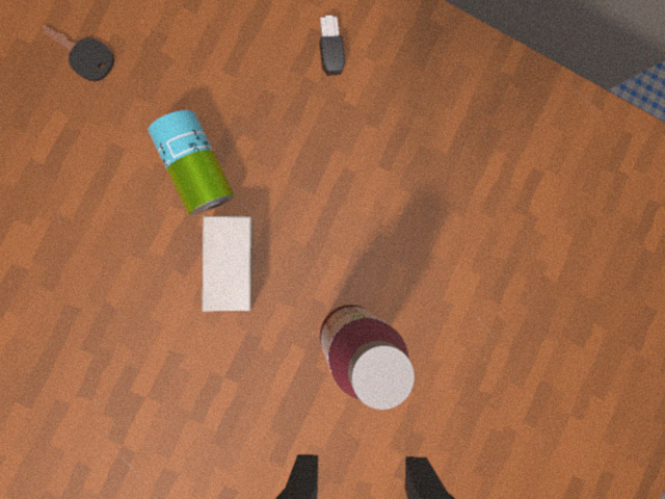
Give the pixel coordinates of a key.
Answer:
[85, 55]

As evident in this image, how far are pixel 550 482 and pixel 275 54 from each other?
38.2 cm

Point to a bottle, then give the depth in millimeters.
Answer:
(367, 357), 205 millimeters

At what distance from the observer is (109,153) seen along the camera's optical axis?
11.84 inches

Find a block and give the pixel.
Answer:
[228,263]

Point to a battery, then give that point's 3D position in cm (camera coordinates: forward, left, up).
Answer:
(190, 161), at (27.4, 9.0, 5.6)

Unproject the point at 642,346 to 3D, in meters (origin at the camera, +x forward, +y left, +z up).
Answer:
(0.340, -0.244, -0.076)

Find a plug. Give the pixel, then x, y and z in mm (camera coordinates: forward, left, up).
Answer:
[331,47], at (305, 0, 143)

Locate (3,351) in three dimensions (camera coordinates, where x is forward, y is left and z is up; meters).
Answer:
(0.292, 0.222, -0.069)

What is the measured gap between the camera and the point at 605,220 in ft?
1.110

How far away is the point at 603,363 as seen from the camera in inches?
13.24

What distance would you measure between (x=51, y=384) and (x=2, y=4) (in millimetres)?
261

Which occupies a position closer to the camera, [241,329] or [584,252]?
[241,329]

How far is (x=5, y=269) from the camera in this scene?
293 mm

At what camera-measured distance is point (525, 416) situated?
329mm

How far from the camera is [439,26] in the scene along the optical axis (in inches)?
12.86

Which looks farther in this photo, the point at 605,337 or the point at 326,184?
the point at 605,337

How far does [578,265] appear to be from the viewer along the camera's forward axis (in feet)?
1.100

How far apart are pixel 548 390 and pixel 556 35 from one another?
1.869ft

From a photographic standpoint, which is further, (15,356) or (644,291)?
(644,291)

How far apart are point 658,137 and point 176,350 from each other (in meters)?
0.405

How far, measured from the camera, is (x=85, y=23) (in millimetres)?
300
